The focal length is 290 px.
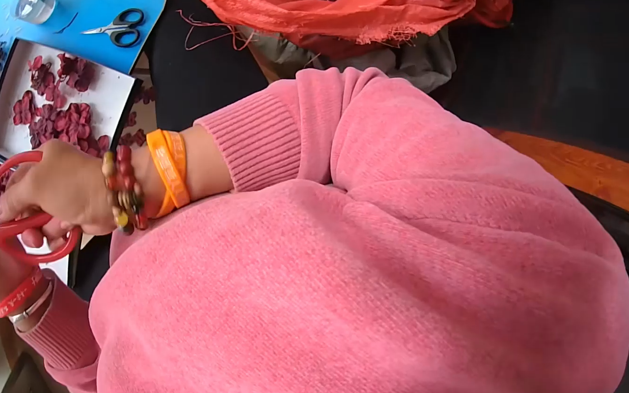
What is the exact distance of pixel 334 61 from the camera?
0.65 meters

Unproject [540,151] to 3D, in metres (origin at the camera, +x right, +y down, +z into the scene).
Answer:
(0.565, -0.121, 0.550)

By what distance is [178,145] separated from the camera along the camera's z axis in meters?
0.17

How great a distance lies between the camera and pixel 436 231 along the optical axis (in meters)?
0.12

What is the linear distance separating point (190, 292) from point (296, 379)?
5.9 cm

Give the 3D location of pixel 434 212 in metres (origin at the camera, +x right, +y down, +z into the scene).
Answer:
(0.053, 0.007, 0.119)

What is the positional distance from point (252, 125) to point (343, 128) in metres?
0.07

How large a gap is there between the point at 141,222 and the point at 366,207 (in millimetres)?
149

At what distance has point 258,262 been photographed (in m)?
0.11

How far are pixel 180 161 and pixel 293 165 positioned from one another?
0.09 metres

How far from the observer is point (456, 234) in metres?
0.11

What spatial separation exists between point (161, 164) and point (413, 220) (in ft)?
0.50

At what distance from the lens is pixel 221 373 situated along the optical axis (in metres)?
0.10

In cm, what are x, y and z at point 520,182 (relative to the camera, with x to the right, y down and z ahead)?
(9.4, -0.8, 10.7)

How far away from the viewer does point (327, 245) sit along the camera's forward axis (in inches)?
4.06

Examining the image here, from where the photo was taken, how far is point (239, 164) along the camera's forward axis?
19.2 cm

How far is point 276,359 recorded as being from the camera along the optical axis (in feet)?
0.32
